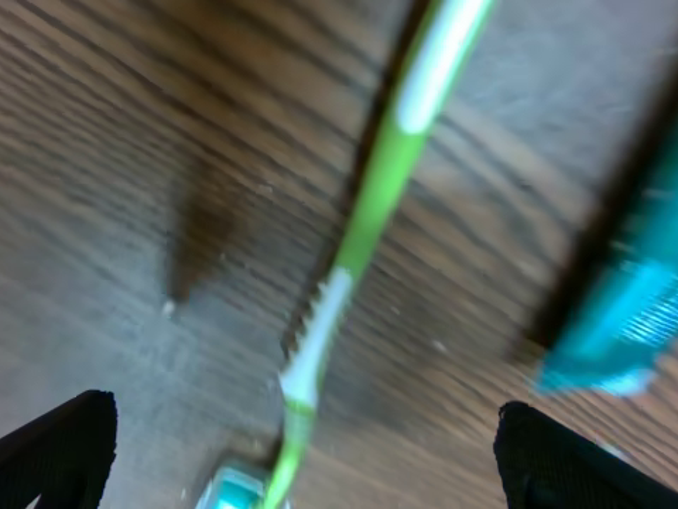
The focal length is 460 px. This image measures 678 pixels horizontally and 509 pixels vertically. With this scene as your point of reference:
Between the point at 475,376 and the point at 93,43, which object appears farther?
the point at 475,376

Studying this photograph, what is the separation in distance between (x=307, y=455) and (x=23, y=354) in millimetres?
83

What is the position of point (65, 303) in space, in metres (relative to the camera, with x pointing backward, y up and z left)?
(-0.109, -0.012, 0.068)

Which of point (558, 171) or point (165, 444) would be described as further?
point (165, 444)

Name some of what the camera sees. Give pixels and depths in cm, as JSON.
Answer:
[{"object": "green toothbrush", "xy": [380, 198], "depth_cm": 9.3}]

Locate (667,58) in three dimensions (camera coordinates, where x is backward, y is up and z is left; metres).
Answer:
(-0.093, 0.038, -0.063)

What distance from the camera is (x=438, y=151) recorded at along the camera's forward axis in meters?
0.098

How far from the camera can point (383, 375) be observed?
122 millimetres

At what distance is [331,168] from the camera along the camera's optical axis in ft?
0.323

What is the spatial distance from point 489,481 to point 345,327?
71 millimetres

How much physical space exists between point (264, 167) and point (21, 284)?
6.8 cm

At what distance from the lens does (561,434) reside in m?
0.078

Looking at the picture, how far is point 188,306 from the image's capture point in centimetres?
11.1

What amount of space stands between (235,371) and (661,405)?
11.6 centimetres

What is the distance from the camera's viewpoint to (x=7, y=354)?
115 mm

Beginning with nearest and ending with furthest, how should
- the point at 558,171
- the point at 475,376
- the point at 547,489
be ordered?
the point at 547,489, the point at 558,171, the point at 475,376

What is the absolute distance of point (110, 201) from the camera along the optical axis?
0.325 ft

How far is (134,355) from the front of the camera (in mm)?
116
